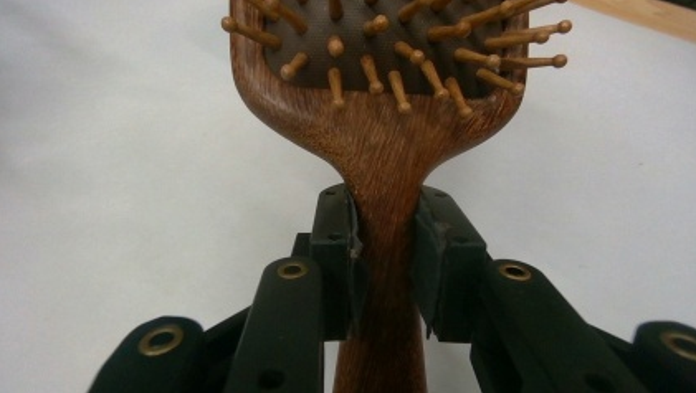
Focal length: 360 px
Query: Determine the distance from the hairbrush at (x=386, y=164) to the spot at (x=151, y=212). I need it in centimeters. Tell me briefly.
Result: Close to 17.0 cm.
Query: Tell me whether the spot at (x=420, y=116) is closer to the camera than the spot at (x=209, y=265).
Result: Yes.
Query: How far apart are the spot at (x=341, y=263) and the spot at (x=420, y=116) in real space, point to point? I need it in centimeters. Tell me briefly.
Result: Close to 3.7 cm.
